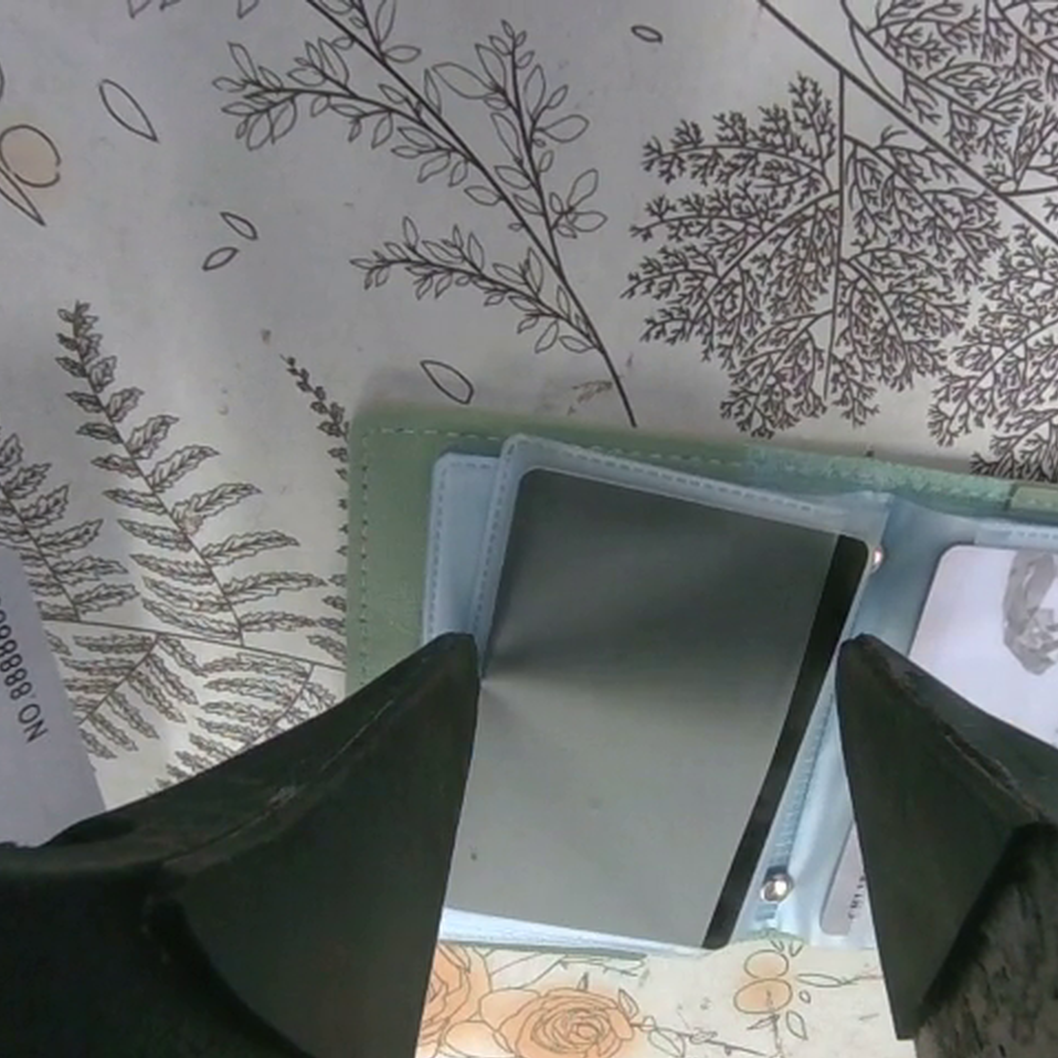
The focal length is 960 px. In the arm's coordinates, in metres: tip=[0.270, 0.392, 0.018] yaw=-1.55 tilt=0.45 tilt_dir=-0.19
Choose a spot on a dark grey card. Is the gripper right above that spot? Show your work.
Dark grey card: at (668, 597)
Spot straight below the gripper: (654, 648)
Gap right in the image ≈ 0.002 m
Gap up in the image ≈ 0.009 m
Image right, in the arm's axes = (cos(yaw), sin(yaw)) = (cos(-1.55), sin(-1.55)) = (0.021, -1.000)
Image up, in the arm's axes = (-sin(yaw), cos(yaw)) = (1.000, 0.021)
Move = gap right · image right + gap up · image up = 0.002 · (0.021, -1.000) + 0.009 · (1.000, 0.021) = (0.009, -0.002) m
New position = tip + move = (0.270, 0.392) + (0.009, -0.002) = (0.279, 0.390) m
Distance to move = √(0.009² + (-0.002)²) = 0.009 m
Lined up (within 0.02 m)? 0.009 < 0.02, so yes
